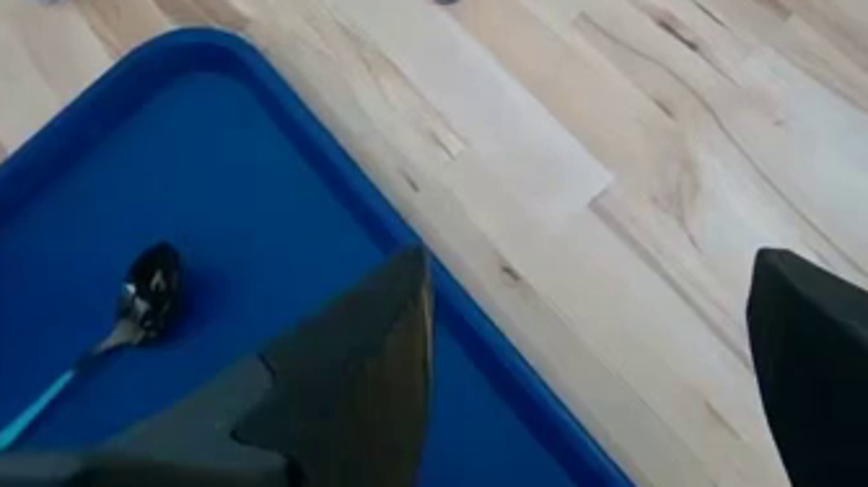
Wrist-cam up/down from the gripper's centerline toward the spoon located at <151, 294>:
Down
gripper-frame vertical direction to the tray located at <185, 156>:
Down
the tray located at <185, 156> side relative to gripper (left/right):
Left
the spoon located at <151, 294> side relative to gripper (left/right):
Left
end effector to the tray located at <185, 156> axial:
37.3 cm
